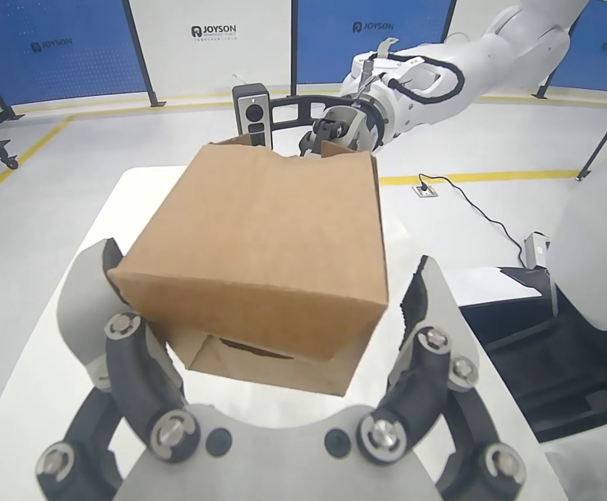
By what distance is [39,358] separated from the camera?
1.009ft

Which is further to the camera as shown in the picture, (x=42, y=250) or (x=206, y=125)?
(x=206, y=125)

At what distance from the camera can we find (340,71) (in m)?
2.877

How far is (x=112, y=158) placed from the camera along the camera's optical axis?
1924 millimetres

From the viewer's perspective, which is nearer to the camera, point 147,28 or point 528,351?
point 528,351

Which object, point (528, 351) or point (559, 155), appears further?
point (559, 155)

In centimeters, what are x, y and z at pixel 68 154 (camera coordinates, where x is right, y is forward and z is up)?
(-183.9, 196.4, 75.5)

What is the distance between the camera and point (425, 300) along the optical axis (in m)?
0.101

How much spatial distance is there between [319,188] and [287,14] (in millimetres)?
3155

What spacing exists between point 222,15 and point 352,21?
1208 millimetres

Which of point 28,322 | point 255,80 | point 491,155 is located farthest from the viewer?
point 255,80

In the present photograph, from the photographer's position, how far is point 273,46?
260.0 cm

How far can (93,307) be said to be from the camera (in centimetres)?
8.0

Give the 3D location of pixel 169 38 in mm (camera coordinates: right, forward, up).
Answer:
(-1238, 2392, 1978)

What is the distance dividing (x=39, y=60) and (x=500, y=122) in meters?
4.476

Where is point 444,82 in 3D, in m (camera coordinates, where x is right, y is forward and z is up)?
(0.130, 0.256, 0.154)

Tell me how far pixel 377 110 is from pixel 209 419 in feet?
1.010

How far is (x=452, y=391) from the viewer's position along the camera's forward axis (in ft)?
0.262

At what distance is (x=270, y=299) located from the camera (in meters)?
0.076

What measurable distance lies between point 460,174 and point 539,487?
2054mm

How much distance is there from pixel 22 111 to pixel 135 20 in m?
1.637

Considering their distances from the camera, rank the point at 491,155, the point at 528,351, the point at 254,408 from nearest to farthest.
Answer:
the point at 254,408 < the point at 528,351 < the point at 491,155

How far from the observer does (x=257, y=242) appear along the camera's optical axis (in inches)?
3.15
